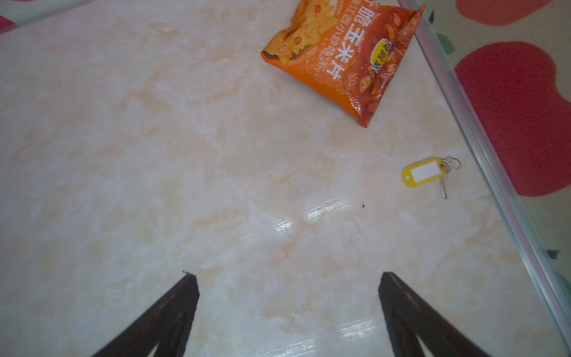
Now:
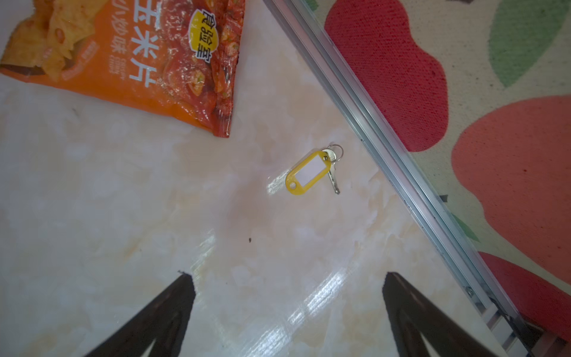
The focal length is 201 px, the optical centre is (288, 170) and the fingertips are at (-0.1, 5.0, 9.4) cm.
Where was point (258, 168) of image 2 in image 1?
[382, 156]
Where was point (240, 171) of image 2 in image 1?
[369, 154]
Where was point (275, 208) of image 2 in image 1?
[388, 190]
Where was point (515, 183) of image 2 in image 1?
out of view
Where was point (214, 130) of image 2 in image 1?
[360, 119]
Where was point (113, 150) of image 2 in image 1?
[291, 114]
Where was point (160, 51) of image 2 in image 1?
[351, 59]
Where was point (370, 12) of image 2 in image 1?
[512, 62]
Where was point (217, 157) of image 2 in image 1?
[355, 139]
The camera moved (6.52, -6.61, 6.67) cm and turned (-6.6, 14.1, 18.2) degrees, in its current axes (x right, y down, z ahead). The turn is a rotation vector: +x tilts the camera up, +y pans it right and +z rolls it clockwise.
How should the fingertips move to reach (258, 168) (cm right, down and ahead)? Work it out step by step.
In image 1: (382, 156)
Lens distortion: small
Corrected for the turn = (382, 156) rotated by (6.6, -14.1, -18.2) degrees = (317, 115)
Parallax in x = 317 − 258 = 59 px
Pixels from centre = 317 − 288 = 29 px
Depth = (focal length × move right − pixels from centre × move ahead) ÷ parallax = (201 × 6.52 − 29 × 6.67) ÷ 59 = (1310.52 − 193.43) ÷ 59 = 1117.09 ÷ 59 = 18.9 cm
Right of the camera = (x − centre x) × depth ÷ focal length = (258 − 288) × 18.9 ÷ 201 = -2.8 cm
Down from the camera = (y − centre y) × depth ÷ focal length = (168 − 170) × 18.9 ÷ 201 = -0.2 cm
From the fingertips = (right, down, depth) − fingertips = (-2.8, -0.2, 18.9) − (-0.1, 5.0, 9.4) = (-2.7, -5.2, 9.5) cm
Would closing now pinch that exact spot? no
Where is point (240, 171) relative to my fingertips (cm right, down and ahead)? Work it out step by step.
In image 1: (369, 154)
Lens distortion: small
Corrected for the turn = (369, 154) rotated by (6.6, -14.1, -18.2) degrees = (305, 116)
Parallax in x = 305 − 240 = 65 px
Pixels from centre = 305 − 288 = 17 px
Depth = (focal length × move right − pixels from centre × move ahead) ÷ parallax = (201 × 6.52 − 17 × 6.67) ÷ 65 = (1310.52 − 113.39) ÷ 65 = 1197.13 ÷ 65 = 18.4 cm
Right of the camera = (x − centre x) × depth ÷ focal length = (240 − 288) × 18.4 ÷ 201 = -4.4 cm
Down from the camera = (y − centre y) × depth ÷ focal length = (171 − 170) × 18.4 ÷ 201 = 0.1 cm
From the fingertips = (right, down, depth) − fingertips = (-4.4, 0.1, 18.4) − (-0.1, 5.0, 9.4) = (-4.3, -4.9, 9.0) cm
Would closing now pinch that exact spot? no
